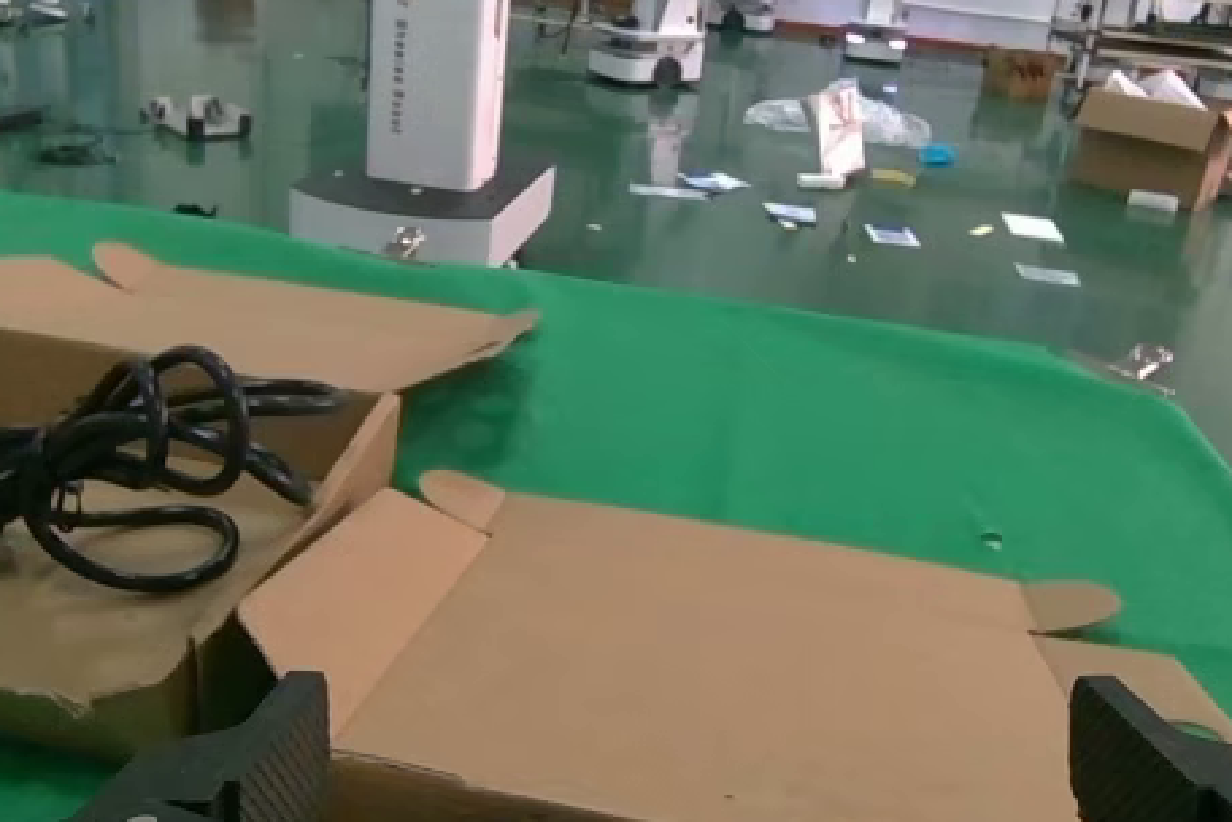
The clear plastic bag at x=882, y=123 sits 5031 millimetres from the camera.
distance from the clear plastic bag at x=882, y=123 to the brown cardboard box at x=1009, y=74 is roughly 1716 millimetres
